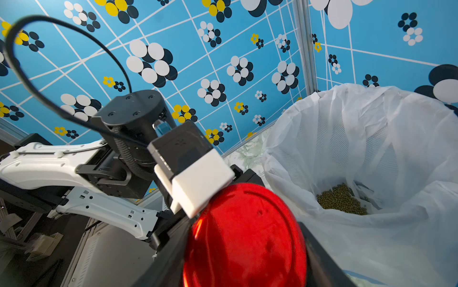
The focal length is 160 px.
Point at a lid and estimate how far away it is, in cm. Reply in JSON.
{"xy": [248, 239], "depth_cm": 7.0}
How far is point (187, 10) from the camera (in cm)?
48.0
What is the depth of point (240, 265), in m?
0.066
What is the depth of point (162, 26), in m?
0.479
